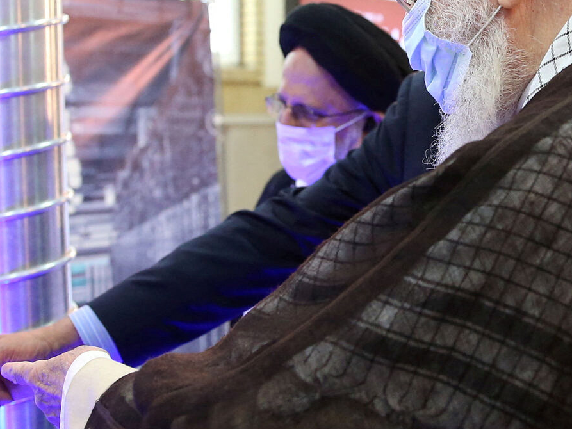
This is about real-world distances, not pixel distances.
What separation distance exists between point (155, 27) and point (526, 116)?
3.43 meters

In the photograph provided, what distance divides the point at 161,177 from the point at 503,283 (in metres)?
3.45

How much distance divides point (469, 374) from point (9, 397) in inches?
23.6

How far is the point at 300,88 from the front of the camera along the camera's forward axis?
2.88 meters

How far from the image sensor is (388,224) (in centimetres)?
88

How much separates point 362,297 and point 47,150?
46 cm

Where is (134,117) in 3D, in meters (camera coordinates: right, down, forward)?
(-0.62, -0.40, 4.10)

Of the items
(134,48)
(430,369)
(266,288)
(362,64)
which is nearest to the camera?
(430,369)

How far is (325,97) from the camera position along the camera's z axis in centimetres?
287

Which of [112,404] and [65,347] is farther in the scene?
[65,347]

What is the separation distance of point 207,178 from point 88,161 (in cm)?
62

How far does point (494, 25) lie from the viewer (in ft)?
3.80

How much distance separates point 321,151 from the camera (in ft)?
9.37

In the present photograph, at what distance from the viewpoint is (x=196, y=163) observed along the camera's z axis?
4333 mm

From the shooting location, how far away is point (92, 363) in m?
1.03

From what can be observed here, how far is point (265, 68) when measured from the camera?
7514 millimetres

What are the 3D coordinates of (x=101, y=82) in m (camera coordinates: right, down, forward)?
(-0.74, -0.53, 3.98)

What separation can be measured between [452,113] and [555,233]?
44cm

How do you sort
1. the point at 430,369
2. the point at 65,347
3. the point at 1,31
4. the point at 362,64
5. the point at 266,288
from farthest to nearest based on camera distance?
1. the point at 362,64
2. the point at 266,288
3. the point at 65,347
4. the point at 1,31
5. the point at 430,369

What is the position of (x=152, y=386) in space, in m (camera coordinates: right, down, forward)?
(-0.12, 0.15, 0.90)

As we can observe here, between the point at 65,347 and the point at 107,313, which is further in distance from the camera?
the point at 107,313

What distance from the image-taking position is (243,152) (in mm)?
6756

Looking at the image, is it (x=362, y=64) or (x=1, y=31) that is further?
(x=362, y=64)
